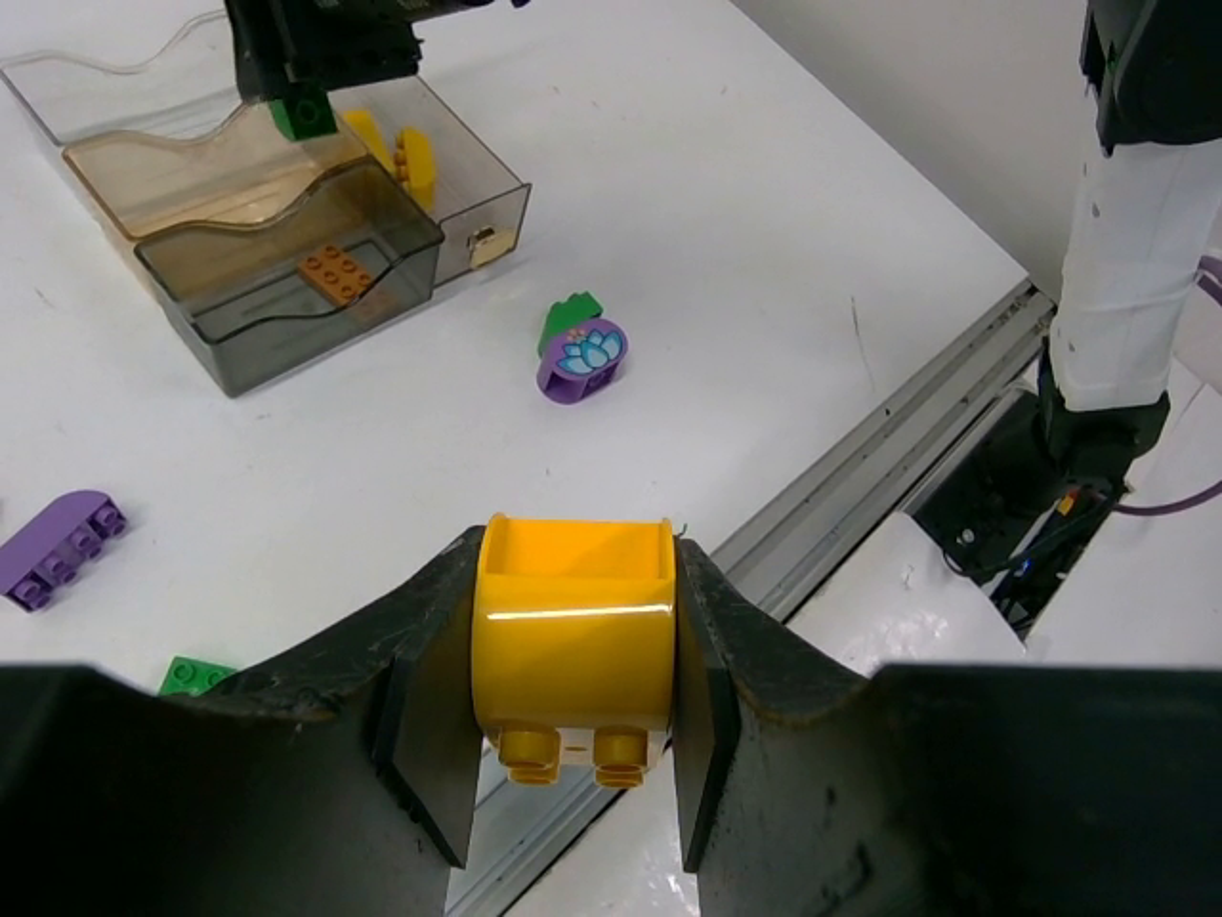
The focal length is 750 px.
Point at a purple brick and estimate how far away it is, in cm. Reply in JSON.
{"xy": [44, 554], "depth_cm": 36.0}
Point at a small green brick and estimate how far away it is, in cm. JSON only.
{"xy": [579, 306], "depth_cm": 52.1}
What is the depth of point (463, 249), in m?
0.515
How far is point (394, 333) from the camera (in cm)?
50.8
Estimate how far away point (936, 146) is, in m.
0.788
